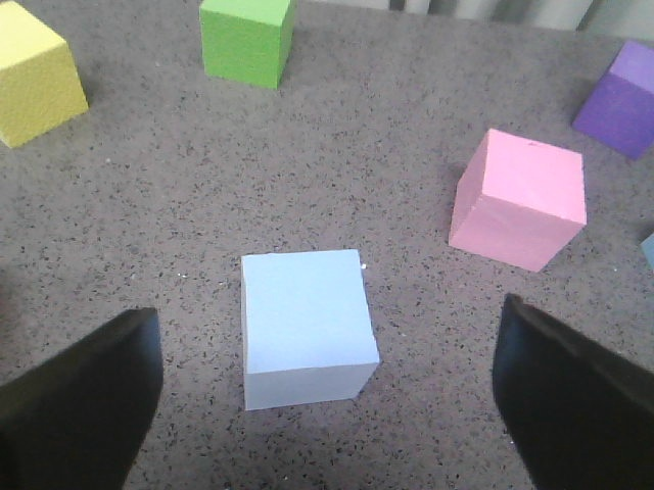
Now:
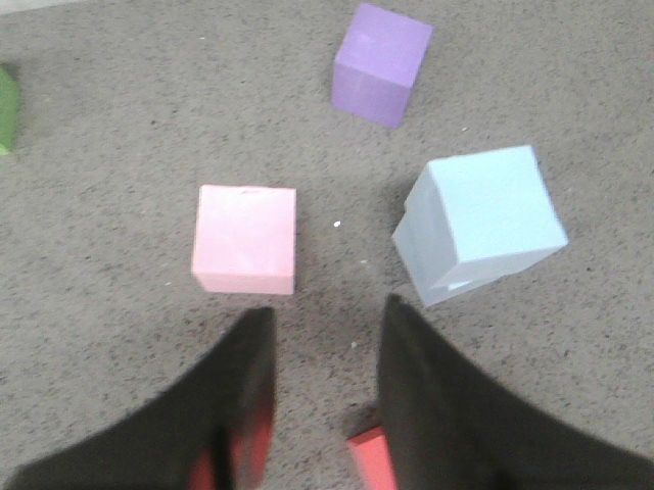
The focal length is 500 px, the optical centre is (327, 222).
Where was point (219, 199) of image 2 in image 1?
[506, 143]
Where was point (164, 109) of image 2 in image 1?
[414, 93]
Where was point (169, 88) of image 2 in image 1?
[420, 79]
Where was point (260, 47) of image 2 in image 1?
[503, 71]
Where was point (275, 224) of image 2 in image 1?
[564, 176]
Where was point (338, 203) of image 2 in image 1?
hidden
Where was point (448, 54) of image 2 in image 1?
out of view
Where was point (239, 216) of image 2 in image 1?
[527, 161]
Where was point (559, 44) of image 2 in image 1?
out of view
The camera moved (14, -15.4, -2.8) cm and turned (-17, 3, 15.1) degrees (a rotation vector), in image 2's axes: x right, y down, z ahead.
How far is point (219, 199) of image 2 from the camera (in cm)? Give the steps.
Same point in image 1: (506, 143)
Lens distortion: small
With the camera's turn undone = (506, 143) rotated by (17, -3, -15.1) degrees = (446, -64)
Disparity in y = -64 - 199 = -263 px
Pixels from centre = -64 - 222 = -286 px
Depth = (focal length × move down - pixels from centre × move ahead) / disparity = (500 × (-15.4) - (-286) × (-2.8)) / (-263) = (-7700 - 800.8) / (-263) = -8500.8 / (-263) = 32.3 cm
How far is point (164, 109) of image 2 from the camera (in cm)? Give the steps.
Same point in image 1: (414, 93)
Lens distortion: small
With the camera's turn undone = (414, 93) rotated by (17, -3, -15.1) degrees = (335, -99)
Disparity in y = -99 - 109 = -208 px
Pixels from centre = -99 - 222 = -321 px
Depth = (focal length × move down - pixels from centre × move ahead) / disparity = (500 × (-15.4) - (-321) × (-2.8)) / (-208) = (-7700 - 898.8) / (-208) = -8598.8 / (-208) = 41.3 cm
